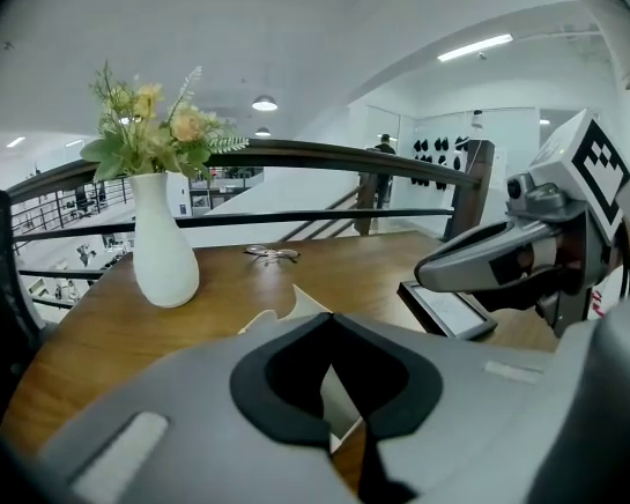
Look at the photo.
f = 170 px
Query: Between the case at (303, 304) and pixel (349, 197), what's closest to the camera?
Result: The case at (303, 304)
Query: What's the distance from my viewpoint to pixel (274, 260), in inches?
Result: 15.4 inches
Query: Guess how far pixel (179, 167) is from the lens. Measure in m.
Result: 0.202 metres
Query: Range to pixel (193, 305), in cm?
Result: 24.6 centimetres
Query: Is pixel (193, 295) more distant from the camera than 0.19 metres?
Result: Yes
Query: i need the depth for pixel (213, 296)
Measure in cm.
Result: 27.2 centimetres
